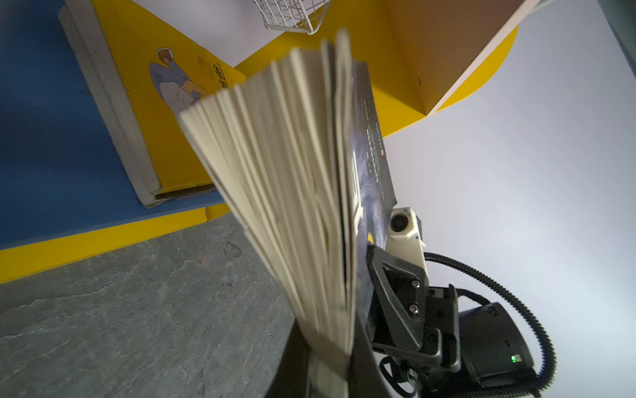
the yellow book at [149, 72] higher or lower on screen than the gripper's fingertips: Higher.
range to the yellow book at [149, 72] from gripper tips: 0.221 m.
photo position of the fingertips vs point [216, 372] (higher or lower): Higher.
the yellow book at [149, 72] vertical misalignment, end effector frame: Up 0.090 m.
